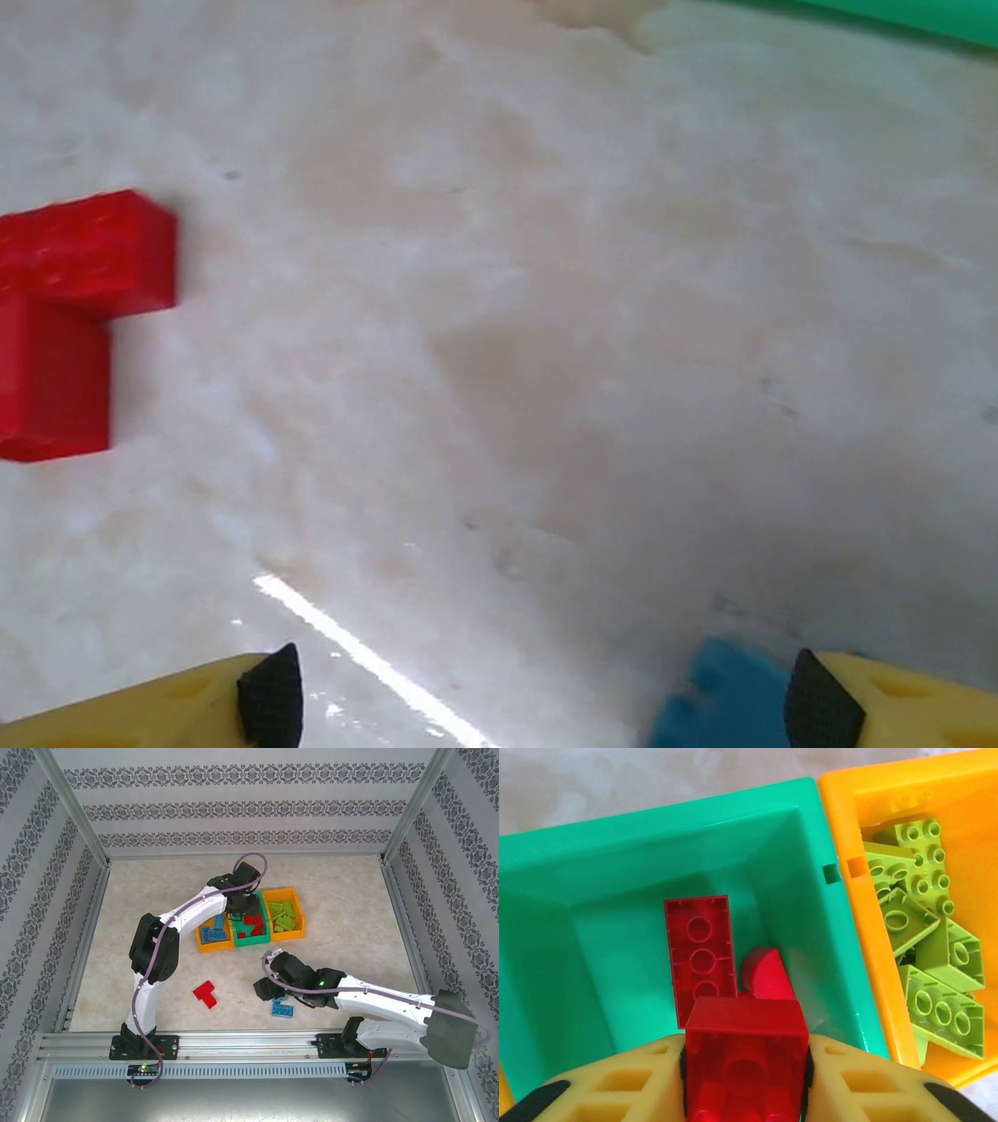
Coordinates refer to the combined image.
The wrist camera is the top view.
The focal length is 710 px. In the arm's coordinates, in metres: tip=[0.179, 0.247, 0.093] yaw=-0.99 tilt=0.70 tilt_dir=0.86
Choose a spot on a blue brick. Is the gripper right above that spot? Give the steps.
Blue brick: pixel (716, 746)
Where the gripper would land: (617, 635)
Gap right in the picture ~ 0.022 m
Gap up in the picture ~ -0.021 m
Picture right, in the arm's axes = (cos(yaw), sin(yaw)) = (cos(-0.99), sin(-0.99)) = (0.549, -0.836)
Picture up, in the arm's axes = (-sin(yaw), cos(yaw)) = (0.836, 0.549)
Move = gap right * picture right + gap up * picture up = 0.022 * (0.549, -0.836) + (-0.021) * (0.836, 0.549) = (-0.005, -0.030) m
Target = tip + move = (0.179, 0.247) + (-0.005, -0.030) = (0.174, 0.217) m
Length of the move = sqrt((-0.005)**2 + (-0.030)**2) = 0.030 m
Lined up (within 0.02 m)? 0.030 >= 0.02, so no
